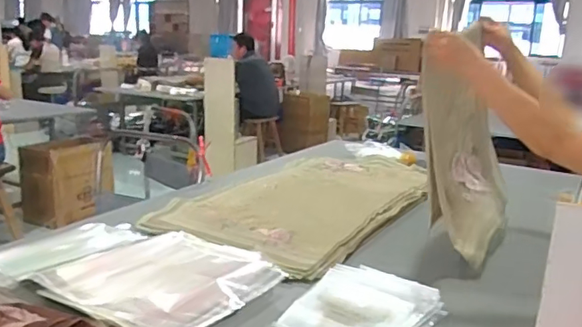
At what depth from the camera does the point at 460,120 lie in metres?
1.499

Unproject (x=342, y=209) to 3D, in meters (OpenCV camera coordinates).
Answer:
(0.154, 0.138, 1.575)

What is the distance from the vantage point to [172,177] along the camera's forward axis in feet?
9.542

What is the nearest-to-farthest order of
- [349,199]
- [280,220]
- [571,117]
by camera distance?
[571,117], [280,220], [349,199]

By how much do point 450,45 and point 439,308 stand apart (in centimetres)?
53.6

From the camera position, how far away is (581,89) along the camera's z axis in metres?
1.198

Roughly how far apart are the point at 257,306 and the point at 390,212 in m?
0.647

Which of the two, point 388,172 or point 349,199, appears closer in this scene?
point 349,199

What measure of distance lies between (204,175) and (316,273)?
94.2 centimetres

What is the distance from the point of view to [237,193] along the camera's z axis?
5.681 ft

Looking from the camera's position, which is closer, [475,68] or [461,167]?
[475,68]

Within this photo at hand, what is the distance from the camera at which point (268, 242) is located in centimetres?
133.2

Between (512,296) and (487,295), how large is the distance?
5.0 centimetres

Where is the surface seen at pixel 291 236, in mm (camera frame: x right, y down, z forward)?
(3, 191, 1372)

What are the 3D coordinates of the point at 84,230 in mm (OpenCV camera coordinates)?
(-545, 177, 1389)

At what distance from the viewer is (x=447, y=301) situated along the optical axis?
43.94 inches

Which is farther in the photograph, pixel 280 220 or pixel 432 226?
pixel 280 220

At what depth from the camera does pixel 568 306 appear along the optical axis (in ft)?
2.213

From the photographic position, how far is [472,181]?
1.512 metres

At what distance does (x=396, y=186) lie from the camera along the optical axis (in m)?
1.826

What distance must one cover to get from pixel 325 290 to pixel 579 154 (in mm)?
572

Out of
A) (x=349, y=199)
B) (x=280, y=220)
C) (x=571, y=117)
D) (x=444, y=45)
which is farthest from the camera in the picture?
(x=349, y=199)

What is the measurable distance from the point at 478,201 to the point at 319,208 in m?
0.447
